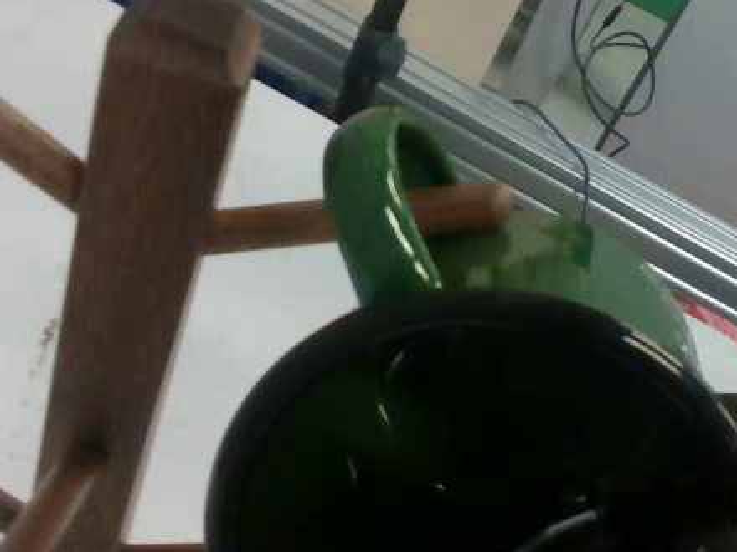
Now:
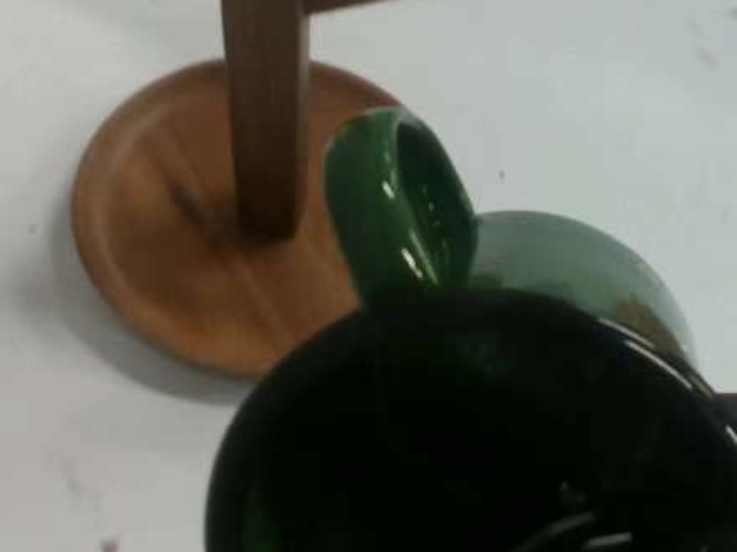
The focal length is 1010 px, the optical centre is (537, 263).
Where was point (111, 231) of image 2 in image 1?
out of view
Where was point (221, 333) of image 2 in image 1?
out of view
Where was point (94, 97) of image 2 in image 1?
out of view
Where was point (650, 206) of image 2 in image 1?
out of view
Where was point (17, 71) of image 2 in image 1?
out of view
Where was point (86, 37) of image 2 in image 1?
out of view
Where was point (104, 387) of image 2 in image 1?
out of view
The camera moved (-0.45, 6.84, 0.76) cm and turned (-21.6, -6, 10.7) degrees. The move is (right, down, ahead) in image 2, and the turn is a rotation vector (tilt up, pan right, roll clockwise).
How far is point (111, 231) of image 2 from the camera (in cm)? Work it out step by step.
Same point in image 1: out of view, so can't triangulate
Depth ≈ 38.6 cm
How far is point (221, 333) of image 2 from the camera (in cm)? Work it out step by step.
Same point in image 1: out of view, so can't triangulate
Depth ≈ 38.0 cm
